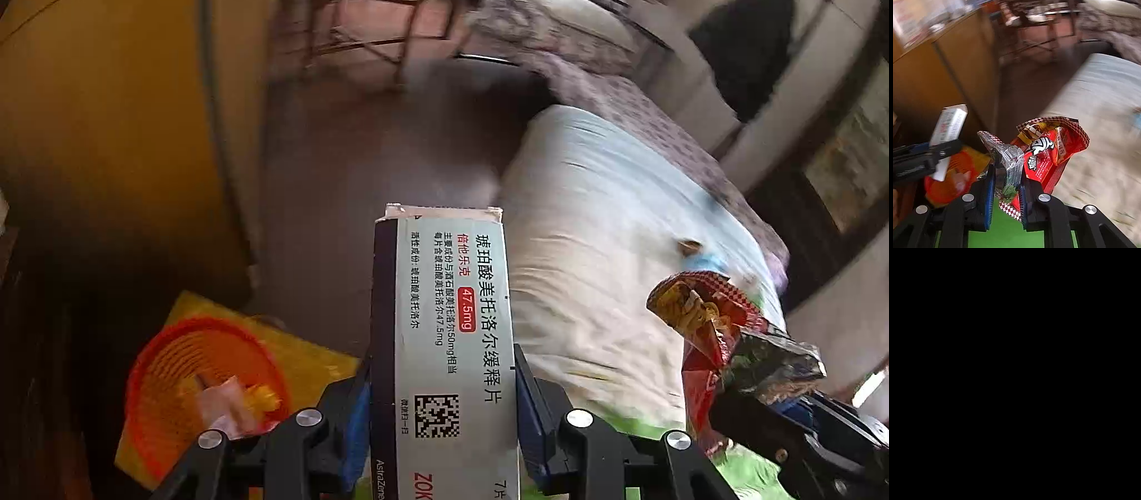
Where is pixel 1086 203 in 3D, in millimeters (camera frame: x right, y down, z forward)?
(95, 104, 167)

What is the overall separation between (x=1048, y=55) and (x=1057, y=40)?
1.432ft

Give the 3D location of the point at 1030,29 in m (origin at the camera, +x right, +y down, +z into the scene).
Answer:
(0.265, -1.624, 2.243)

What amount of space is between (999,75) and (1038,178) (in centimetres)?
137.4

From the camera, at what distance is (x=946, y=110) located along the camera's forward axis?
0.213m

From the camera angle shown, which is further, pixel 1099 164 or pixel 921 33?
pixel 921 33

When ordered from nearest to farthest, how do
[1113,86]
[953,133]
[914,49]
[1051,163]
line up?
[1051,163] → [953,133] → [1113,86] → [914,49]

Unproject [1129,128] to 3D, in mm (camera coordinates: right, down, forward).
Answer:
(213, 5, 227)

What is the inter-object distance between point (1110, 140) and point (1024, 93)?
3.287 ft

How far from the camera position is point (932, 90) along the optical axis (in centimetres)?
58.5

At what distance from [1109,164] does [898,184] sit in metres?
0.269

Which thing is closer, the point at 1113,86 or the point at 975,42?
the point at 1113,86

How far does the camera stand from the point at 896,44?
15.45 inches

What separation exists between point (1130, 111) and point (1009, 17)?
56.71 inches

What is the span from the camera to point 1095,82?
32.7 centimetres

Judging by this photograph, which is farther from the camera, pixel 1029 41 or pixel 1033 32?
pixel 1033 32

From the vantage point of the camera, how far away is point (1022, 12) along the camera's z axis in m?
1.036

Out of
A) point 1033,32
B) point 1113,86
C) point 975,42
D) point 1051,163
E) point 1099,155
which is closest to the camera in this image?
point 1051,163

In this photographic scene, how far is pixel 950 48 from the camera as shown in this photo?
523 mm

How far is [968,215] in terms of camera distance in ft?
0.210

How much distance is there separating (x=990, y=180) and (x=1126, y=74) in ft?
1.396

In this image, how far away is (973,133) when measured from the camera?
0.819 m

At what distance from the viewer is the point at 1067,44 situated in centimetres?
160.0
